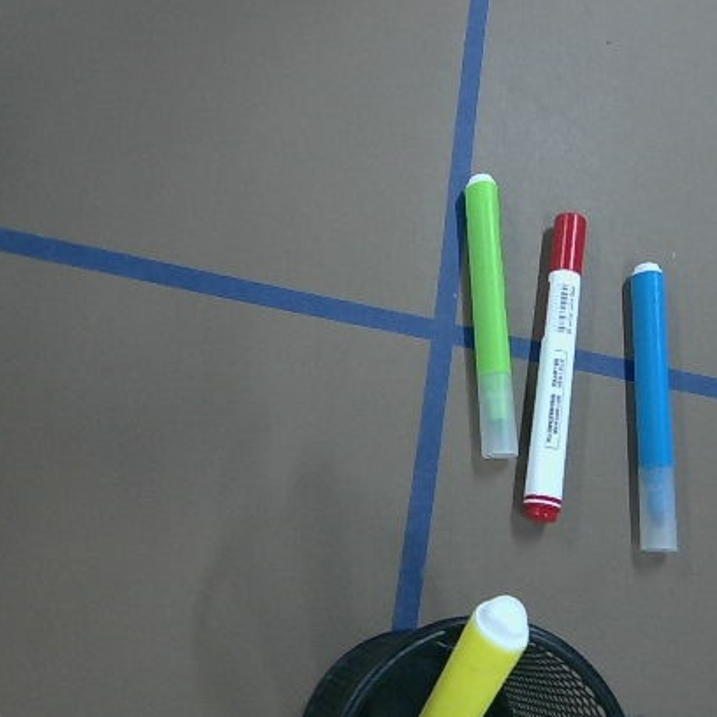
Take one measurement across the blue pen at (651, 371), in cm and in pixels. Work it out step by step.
Actual size: about 13.1 cm
Edge pixels: (647, 262), (658, 550)
Size in the image = sqrt((658 - 647)^2 + (550 - 262)^2) = 288 px
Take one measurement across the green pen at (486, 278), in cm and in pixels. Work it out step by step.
Actual size: about 13.3 cm
Edge pixels: (478, 174), (500, 458)
Size in the image = sqrt((500 - 478)^2 + (458 - 174)^2) = 285 px
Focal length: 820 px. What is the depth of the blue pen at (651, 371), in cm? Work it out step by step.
Distance from the camera = focal length * actual size / size in the image = 820 * 13.1 / 288 = 37.3 cm
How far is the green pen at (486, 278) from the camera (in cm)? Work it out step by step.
Distance from the camera = focal length * actual size / size in the image = 820 * 13.3 / 285 = 38.3 cm
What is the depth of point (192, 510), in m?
0.312
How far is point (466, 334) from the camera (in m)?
0.366
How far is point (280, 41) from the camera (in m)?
0.397
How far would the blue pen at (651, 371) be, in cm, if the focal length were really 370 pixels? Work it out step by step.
Distance from the camera = focal length * actual size / size in the image = 370 * 13.1 / 288 = 16.8 cm
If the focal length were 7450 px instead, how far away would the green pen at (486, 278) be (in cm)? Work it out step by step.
Distance from the camera = focal length * actual size / size in the image = 7450 * 13.3 / 285 = 347.7 cm
